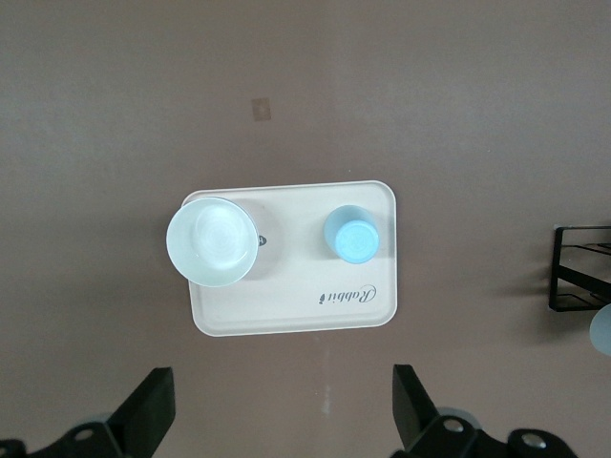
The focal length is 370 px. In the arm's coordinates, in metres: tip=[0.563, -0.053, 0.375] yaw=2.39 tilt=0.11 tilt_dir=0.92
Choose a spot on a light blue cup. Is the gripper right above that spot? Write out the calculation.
Light blue cup: at (350, 231)
Where the gripper would land: (298, 224)
Error right in the image ≈ 0.066 m
Error up in the image ≈ 0.006 m
Image right, in the arm's axes = (cos(yaw), sin(yaw)) = (cos(2.39), sin(2.39)) = (-0.731, 0.683)
Image up, in the arm's axes = (-sin(yaw), cos(yaw)) = (-0.683, -0.731)
Move = error right × image right + error up × image up = 0.066 × (-0.731, 0.683) + 0.006 × (-0.683, -0.731) = (-0.052, 0.041) m
New position = tip + move = (0.563, -0.053) + (-0.052, 0.041) = (0.511, -0.012) m
Length of the move = √((-0.052)² + 0.041²) = 0.066 m
Lined up (within 0.02 m)? 0.066 ≥ 0.02, so no
